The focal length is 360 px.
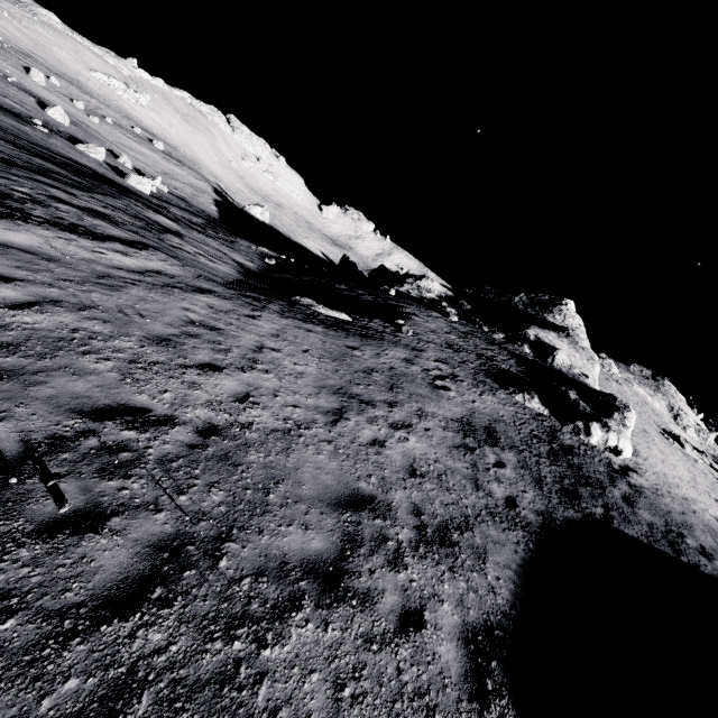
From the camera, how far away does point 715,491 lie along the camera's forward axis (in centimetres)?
2509

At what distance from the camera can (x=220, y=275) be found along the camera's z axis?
14.4 meters

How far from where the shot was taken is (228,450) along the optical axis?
19.4ft

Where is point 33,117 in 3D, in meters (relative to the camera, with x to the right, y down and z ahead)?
(-25.29, -18.76, 27.86)

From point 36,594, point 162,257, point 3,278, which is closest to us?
point 36,594

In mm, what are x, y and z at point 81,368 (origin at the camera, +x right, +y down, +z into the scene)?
(-4459, 153, 5766)

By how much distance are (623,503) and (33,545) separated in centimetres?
1672

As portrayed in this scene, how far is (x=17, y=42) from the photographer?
57.7m

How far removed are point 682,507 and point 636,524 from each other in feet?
21.4

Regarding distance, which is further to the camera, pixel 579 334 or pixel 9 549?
pixel 579 334

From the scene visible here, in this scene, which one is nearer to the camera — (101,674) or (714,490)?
(101,674)

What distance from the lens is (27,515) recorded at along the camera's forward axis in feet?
12.1

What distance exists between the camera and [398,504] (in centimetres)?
688

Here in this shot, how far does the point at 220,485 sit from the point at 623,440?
20.3 metres

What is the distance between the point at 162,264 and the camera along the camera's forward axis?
37.4 ft

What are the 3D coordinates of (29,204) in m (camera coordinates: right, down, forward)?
(-9.19, -4.31, 10.02)

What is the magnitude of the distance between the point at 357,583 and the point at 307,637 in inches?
41.9

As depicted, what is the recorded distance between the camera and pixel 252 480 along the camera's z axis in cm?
554

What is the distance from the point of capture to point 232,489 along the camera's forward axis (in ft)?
17.1

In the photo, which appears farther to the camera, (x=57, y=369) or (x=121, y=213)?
(x=121, y=213)

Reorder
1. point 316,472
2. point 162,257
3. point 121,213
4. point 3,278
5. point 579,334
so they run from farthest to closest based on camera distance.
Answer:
point 579,334, point 121,213, point 162,257, point 3,278, point 316,472

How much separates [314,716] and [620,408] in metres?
26.2

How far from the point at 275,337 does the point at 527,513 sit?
28.3ft
